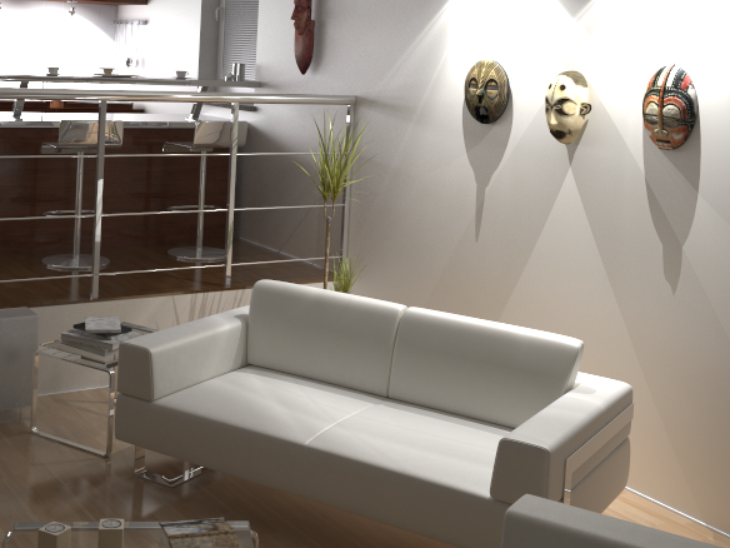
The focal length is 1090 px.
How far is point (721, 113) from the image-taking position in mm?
4241

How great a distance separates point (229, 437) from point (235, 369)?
0.67m

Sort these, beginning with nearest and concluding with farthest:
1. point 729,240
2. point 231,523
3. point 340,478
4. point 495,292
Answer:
point 231,523, point 340,478, point 729,240, point 495,292

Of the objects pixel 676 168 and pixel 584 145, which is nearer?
pixel 676 168

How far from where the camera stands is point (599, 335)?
4.88 meters

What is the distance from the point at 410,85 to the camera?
5788 millimetres

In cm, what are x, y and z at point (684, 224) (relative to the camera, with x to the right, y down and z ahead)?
(126, -20, 444)

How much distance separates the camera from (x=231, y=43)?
25.1 feet

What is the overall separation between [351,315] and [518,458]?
47.5 inches

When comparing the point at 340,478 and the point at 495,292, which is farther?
the point at 495,292

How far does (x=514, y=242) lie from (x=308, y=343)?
3.91 feet

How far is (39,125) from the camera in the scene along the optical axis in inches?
253

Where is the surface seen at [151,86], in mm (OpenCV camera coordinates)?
(-1680, -1458, 8463)

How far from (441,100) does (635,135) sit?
50.0 inches

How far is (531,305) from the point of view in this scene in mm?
5196

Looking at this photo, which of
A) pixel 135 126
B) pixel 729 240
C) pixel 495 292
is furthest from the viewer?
pixel 135 126

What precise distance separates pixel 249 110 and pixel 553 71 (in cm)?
274

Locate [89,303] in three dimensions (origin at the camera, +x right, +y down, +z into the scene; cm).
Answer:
(-138, 14, 552)

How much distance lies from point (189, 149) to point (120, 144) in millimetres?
734

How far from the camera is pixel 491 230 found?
17.6ft

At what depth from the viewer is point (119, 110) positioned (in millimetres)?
8508

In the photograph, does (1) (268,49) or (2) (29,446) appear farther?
(1) (268,49)

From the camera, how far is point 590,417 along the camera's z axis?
3.87 metres
